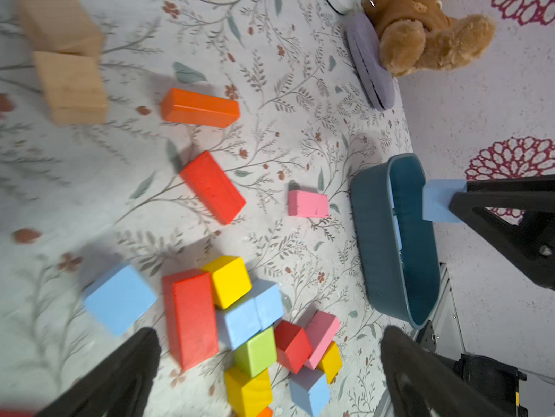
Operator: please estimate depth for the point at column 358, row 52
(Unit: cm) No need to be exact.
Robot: 41cm
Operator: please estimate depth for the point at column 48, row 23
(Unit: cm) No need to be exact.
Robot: 14cm
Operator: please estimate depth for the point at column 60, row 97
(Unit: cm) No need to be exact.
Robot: 14cm
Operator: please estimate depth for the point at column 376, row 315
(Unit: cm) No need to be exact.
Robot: 40cm
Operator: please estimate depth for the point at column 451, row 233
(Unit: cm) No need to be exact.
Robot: 65cm
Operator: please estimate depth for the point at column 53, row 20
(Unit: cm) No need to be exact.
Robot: 14cm
